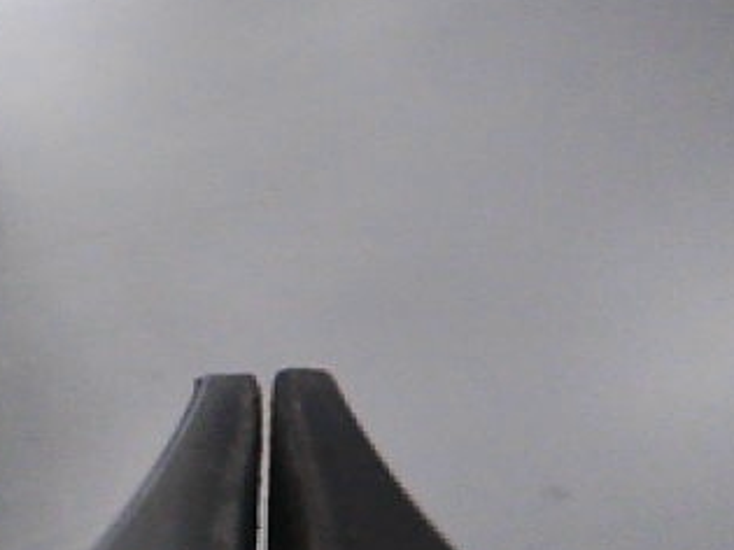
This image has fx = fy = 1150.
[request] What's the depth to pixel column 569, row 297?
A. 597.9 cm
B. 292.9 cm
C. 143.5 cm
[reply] C. 143.5 cm
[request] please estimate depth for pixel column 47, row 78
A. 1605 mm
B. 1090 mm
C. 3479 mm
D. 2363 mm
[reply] A. 1605 mm
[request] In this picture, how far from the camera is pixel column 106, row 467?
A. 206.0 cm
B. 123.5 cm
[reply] B. 123.5 cm
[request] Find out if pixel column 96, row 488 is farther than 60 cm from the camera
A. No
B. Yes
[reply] B. Yes
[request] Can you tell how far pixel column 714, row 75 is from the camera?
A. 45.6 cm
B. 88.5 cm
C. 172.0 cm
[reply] C. 172.0 cm
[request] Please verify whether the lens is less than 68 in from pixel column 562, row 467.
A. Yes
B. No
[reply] A. Yes
